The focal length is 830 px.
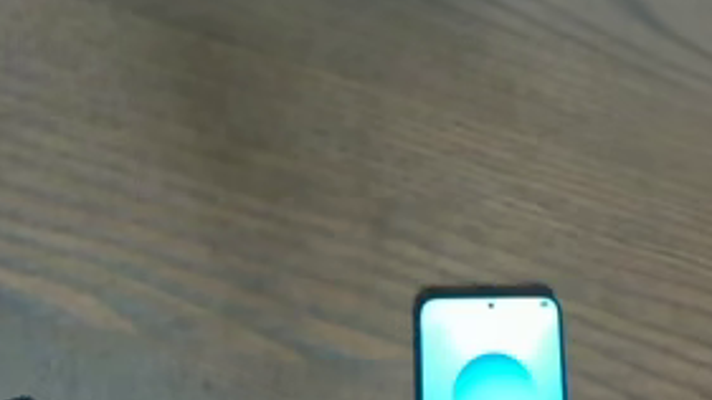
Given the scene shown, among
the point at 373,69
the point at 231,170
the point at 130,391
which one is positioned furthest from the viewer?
the point at 373,69

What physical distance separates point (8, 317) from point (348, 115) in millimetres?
172

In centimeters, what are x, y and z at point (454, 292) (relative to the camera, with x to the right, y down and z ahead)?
(4.9, 4.5, 40.5)

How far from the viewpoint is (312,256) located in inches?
15.45

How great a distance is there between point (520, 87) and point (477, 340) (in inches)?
5.43

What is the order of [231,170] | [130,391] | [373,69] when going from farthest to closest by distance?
[373,69] → [231,170] → [130,391]

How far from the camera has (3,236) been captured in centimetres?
36.6

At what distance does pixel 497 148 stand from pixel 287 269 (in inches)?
4.94

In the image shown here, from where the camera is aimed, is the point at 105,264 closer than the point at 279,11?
Yes

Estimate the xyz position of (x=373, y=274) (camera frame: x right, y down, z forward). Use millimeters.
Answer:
(10, 35, 397)

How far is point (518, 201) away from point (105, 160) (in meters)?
0.199

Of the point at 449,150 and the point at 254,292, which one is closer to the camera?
the point at 254,292

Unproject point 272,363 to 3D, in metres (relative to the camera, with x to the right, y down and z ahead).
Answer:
(-0.036, 0.073, 0.379)

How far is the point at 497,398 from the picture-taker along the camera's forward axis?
1.277ft

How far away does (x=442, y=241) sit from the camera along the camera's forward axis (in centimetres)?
40.8

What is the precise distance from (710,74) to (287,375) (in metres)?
0.298

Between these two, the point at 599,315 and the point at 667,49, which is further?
the point at 667,49

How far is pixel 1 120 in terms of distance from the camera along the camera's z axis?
37.5cm

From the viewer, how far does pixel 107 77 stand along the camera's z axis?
1.275 ft

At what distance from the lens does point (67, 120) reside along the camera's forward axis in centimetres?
38.1

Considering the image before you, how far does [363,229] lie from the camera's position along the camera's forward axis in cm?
40.1

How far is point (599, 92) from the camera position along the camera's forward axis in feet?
1.463

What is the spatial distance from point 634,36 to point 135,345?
1.023ft
